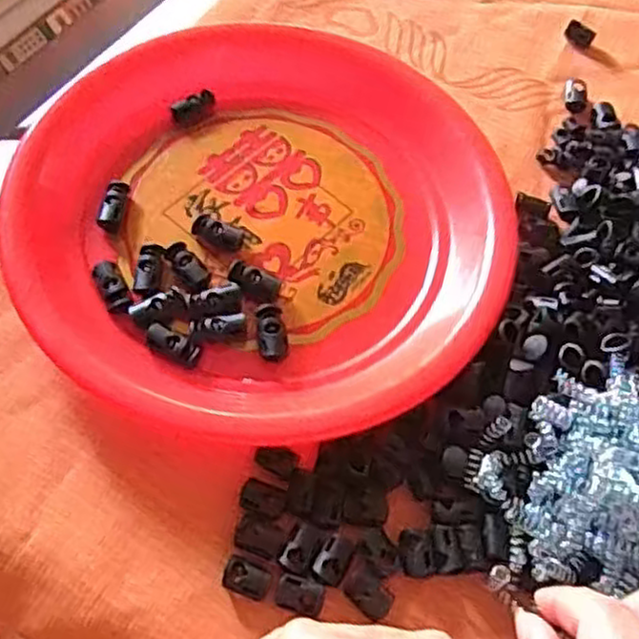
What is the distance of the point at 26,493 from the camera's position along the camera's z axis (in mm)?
318

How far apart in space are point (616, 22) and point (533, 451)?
1.109 ft

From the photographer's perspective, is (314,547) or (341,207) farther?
(341,207)

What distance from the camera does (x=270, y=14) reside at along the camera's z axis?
1.569 feet

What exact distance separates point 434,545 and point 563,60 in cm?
33.4

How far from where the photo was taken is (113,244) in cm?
38.2

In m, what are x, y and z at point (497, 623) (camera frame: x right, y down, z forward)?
(0.074, 0.126, 0.316)

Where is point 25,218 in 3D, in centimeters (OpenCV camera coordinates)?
(-15.1, -5.2, 36.7)

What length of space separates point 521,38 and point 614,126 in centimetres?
9.2

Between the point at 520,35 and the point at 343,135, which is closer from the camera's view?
the point at 343,135

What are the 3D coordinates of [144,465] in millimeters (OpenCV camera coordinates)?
(-78, 65, 327)

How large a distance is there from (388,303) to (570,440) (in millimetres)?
111

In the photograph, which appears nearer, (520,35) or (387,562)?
(387,562)

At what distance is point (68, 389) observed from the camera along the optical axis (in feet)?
1.112

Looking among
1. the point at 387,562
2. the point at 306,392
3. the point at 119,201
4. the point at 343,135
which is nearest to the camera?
the point at 387,562

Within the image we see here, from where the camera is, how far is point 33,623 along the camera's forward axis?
30.6cm

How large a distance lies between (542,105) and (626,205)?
9.9cm

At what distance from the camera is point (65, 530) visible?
1.036 ft

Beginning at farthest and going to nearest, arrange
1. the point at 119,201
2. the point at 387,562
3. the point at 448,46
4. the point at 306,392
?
the point at 448,46, the point at 119,201, the point at 306,392, the point at 387,562

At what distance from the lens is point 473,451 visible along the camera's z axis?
33.5 cm

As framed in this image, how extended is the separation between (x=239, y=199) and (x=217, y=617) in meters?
0.210

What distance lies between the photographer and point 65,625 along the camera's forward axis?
0.992 feet

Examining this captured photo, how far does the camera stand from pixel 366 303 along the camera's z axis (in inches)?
15.03
